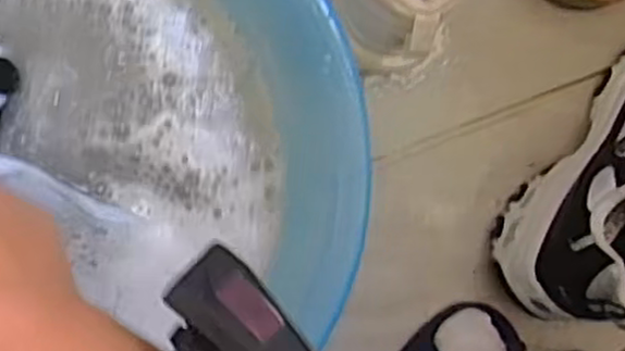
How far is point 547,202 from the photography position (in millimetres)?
552

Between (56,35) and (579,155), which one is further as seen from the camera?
(579,155)

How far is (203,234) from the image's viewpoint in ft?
1.599

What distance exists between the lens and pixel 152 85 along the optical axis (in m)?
0.474

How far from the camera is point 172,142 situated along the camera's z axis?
480 mm

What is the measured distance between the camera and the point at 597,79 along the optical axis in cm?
59.4

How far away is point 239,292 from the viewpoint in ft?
0.915

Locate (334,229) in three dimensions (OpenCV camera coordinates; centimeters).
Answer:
(1.2, 3.0, 44.3)

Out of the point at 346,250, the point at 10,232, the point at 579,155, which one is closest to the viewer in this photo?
the point at 10,232

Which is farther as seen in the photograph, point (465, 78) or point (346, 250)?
point (465, 78)

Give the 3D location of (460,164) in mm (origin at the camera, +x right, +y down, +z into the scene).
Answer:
(112, -9, 604)

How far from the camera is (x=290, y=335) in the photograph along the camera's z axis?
277 millimetres

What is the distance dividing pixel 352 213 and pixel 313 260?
0.038 meters

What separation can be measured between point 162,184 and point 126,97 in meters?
0.059

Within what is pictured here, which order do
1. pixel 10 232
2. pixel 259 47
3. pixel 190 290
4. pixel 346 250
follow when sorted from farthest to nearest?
pixel 259 47 → pixel 346 250 → pixel 10 232 → pixel 190 290

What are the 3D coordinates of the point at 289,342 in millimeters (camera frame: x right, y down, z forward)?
(-9, 58, 275)

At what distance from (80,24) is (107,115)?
5.9 centimetres

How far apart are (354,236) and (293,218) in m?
0.051

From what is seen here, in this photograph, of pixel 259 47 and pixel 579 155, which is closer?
pixel 259 47

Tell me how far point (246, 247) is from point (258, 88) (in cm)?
10.2

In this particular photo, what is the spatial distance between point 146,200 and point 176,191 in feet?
0.065

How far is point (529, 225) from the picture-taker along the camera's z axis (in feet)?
1.814

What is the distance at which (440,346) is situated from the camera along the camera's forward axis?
552 millimetres
